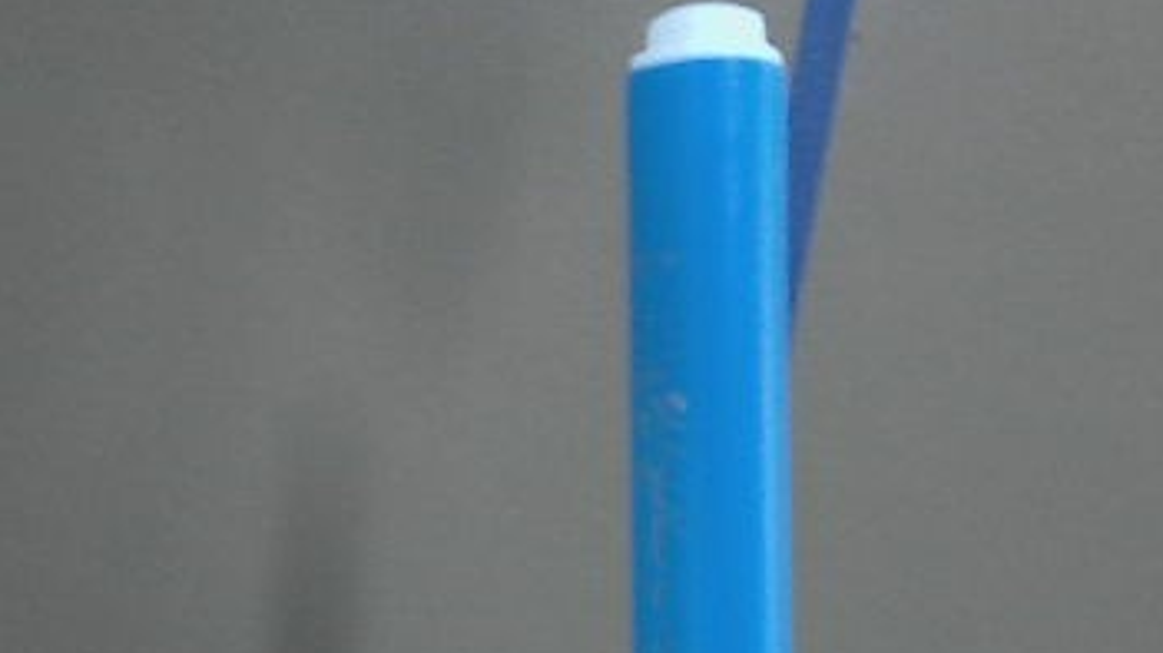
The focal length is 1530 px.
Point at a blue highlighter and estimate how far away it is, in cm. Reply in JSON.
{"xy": [714, 538], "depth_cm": 13.3}
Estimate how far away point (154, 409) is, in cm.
28.4
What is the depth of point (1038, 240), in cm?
30.6
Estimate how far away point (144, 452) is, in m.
0.284
